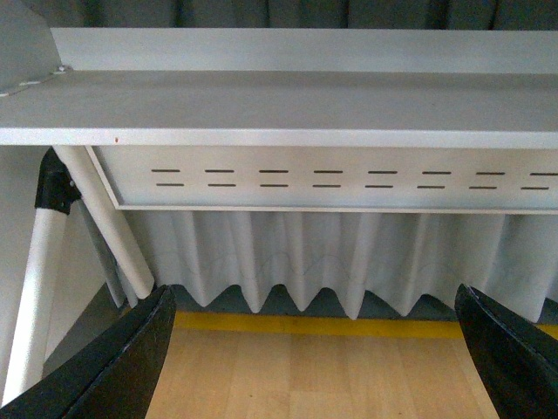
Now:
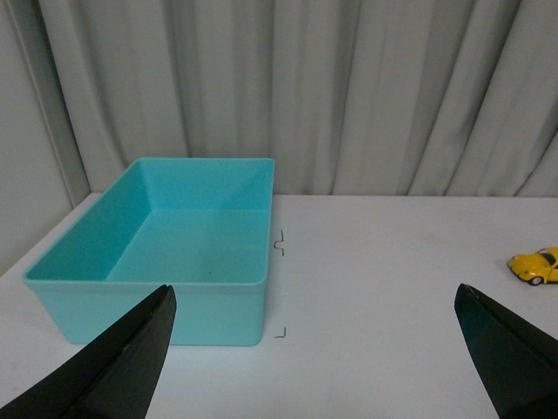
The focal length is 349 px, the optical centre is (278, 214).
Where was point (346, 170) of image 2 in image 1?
hidden
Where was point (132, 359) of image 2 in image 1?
on the gripper
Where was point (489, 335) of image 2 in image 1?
on the gripper
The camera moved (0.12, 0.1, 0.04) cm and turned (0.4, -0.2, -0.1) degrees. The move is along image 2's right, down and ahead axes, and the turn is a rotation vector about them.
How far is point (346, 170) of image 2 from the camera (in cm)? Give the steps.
Match in image 1: hidden, so can't triangulate
Depth ≈ 64.4 cm
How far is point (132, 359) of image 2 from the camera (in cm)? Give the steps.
Match in image 1: it moves with the camera, so can't triangulate
Depth ≈ 7.7 cm
